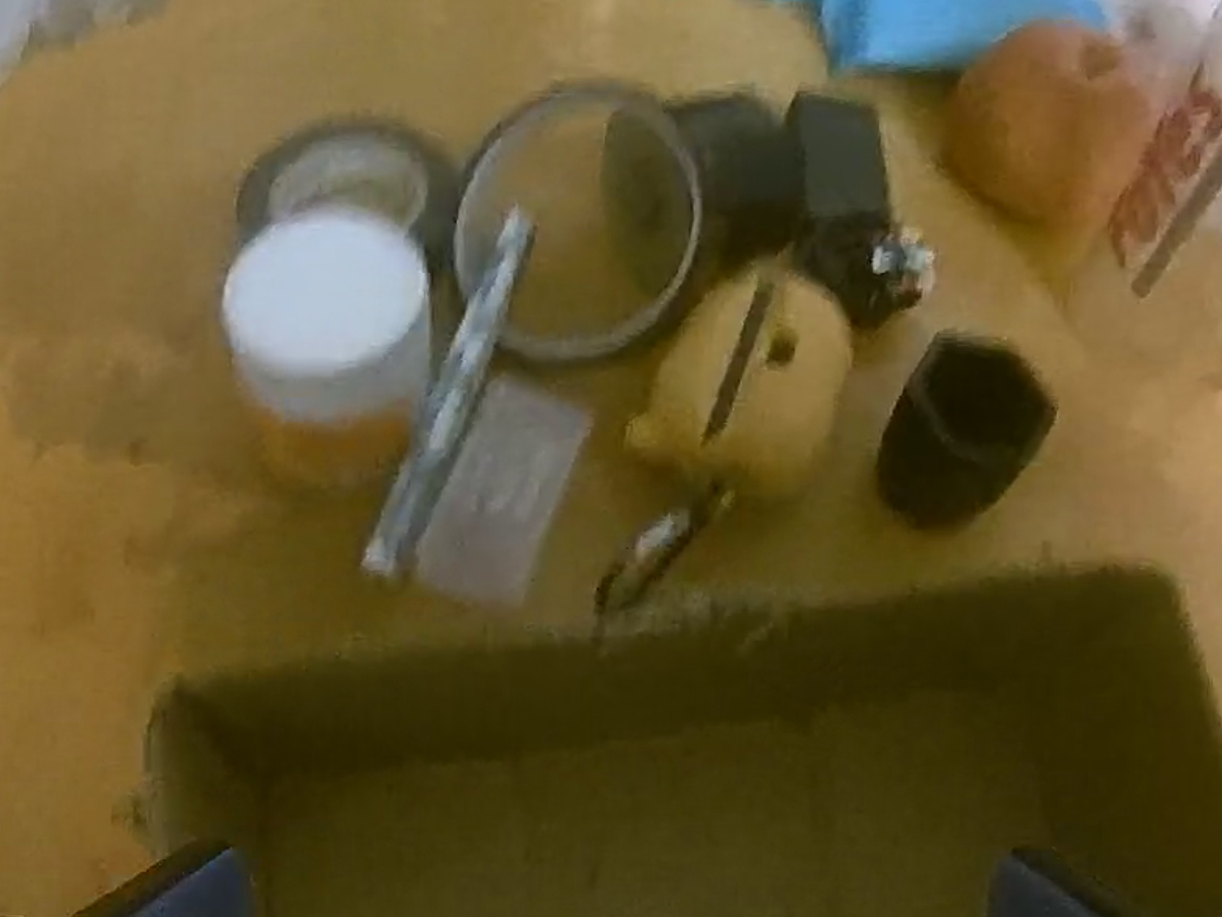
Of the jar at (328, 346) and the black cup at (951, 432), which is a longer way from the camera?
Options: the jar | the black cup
the black cup
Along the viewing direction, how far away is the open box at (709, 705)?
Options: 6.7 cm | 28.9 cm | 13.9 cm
28.9 cm
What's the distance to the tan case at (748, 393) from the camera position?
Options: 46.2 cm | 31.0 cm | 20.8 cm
31.0 cm
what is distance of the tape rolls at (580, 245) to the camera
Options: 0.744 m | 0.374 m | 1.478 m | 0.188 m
0.374 m
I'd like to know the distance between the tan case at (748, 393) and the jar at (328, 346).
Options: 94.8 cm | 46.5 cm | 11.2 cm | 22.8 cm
11.2 cm
